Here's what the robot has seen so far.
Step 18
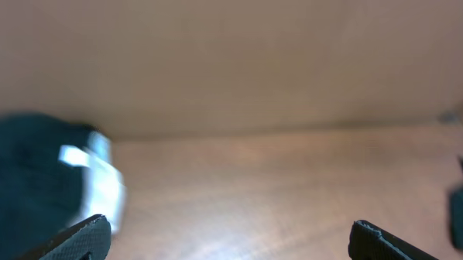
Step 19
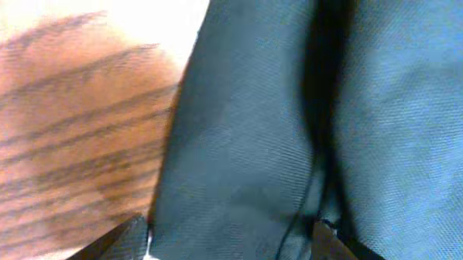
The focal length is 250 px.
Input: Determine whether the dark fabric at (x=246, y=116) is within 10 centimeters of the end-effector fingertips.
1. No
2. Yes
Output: 2
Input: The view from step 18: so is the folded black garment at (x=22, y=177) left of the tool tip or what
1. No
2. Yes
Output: 2
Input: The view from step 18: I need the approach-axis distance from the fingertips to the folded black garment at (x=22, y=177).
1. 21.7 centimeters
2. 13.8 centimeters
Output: 1
